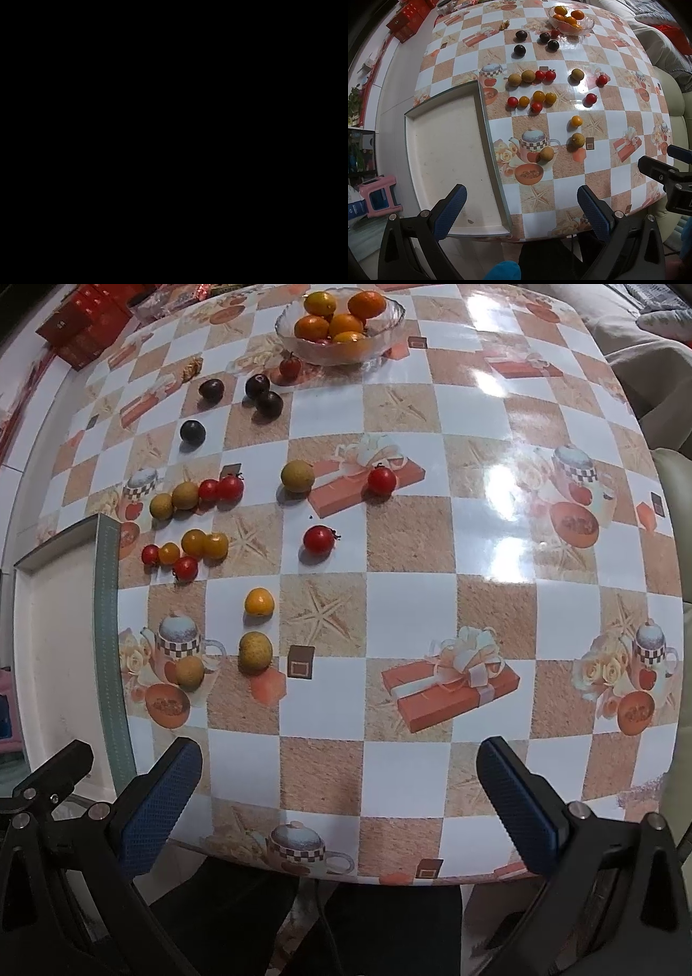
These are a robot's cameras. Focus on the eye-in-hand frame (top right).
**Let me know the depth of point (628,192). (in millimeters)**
I'd say 229mm.

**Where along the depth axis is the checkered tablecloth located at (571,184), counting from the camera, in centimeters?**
About 24.2cm from the camera.

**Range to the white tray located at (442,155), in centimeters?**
Somewhere near 24.6cm.

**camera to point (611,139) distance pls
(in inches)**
About 9.4in.

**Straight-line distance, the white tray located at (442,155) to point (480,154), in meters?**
0.090m

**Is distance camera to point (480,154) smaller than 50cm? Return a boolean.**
True

